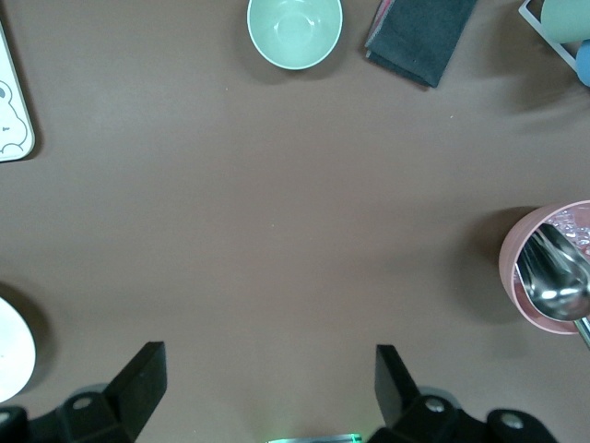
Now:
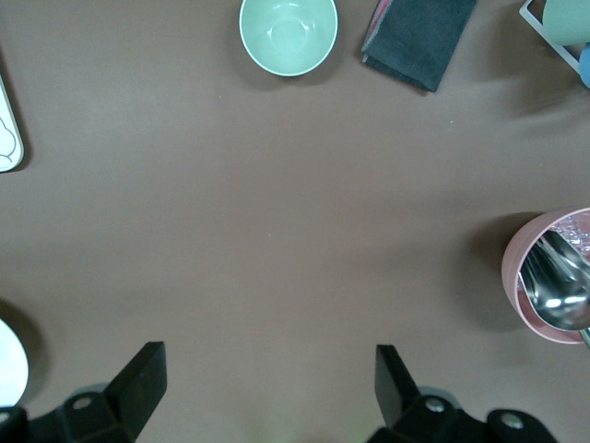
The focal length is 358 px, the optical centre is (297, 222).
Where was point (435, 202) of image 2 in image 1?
[435, 195]
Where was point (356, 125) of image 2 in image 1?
[358, 119]
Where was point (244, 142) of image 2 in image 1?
[250, 134]
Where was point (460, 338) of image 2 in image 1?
[458, 329]
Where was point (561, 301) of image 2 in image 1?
[557, 292]
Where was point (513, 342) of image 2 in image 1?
[509, 335]
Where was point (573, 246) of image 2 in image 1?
[569, 240]
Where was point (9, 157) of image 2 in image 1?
[20, 146]
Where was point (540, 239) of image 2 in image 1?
[537, 232]
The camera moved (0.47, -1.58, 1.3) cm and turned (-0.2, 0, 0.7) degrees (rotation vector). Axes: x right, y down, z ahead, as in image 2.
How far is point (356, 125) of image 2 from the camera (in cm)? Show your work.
Same point in image 1: (358, 119)
Lens distortion: small
Corrected for the turn = (358, 119) rotated by (0.2, 0, -0.7) degrees = (357, 117)
Disparity in y = 117 − 125 = -8 px, too small to triangulate
Depth by eye ≈ 51.4 cm
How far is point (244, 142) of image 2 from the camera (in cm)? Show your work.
Same point in image 1: (250, 134)
Lens distortion: small
Corrected for the turn = (250, 134) rotated by (0.2, 0, -0.7) degrees = (249, 133)
Disparity in y = 133 − 142 = -9 px, too small to triangulate
Depth by eye ≈ 51.7 cm
